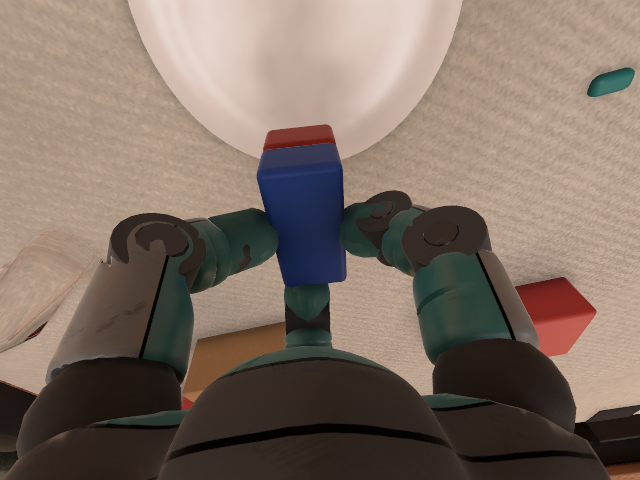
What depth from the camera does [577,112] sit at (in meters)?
0.32

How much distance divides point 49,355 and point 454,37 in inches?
34.27

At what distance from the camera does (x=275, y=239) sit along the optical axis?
0.11 metres

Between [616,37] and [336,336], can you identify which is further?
[336,336]

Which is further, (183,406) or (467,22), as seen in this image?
(183,406)

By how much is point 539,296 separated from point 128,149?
0.67 meters

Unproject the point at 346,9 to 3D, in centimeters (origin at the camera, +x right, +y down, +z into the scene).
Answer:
(2.3, -20.1, 24.2)

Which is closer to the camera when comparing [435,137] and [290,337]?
[290,337]

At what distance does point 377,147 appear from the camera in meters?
0.33

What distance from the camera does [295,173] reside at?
3.67 inches

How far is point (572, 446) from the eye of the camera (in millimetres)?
43

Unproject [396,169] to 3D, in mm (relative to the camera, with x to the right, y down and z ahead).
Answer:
(96, -88, 348)

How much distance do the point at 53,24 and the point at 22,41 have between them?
0.114 feet

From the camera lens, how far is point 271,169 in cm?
9.4

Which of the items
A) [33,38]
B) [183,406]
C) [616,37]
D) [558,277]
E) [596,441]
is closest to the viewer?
[33,38]

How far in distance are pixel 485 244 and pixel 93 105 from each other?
0.36 meters

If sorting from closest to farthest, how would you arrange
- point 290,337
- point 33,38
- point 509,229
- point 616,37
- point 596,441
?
point 290,337 < point 33,38 < point 616,37 < point 509,229 < point 596,441

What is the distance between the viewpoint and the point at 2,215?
353 mm

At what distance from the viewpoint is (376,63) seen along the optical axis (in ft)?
0.89

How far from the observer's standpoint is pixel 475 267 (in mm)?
67

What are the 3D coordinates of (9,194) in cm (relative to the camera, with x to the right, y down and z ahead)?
(-37.4, -5.5, 33.5)

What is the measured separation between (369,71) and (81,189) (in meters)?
0.36
